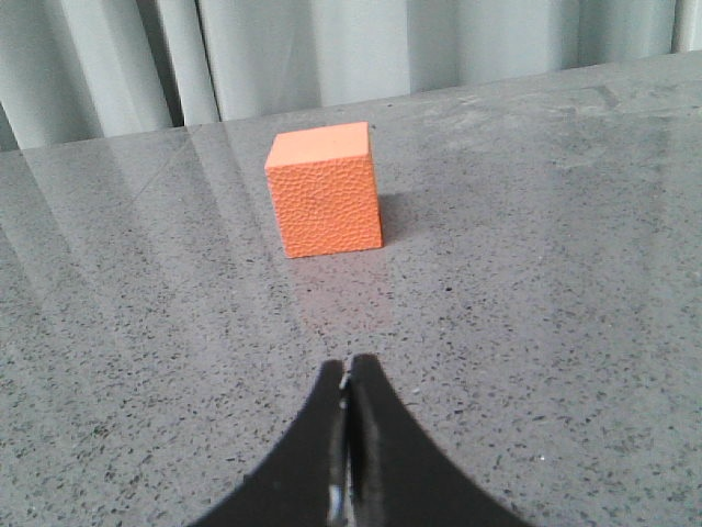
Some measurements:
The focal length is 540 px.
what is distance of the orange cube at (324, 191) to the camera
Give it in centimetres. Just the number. 30.5
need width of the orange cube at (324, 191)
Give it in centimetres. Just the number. 6.0
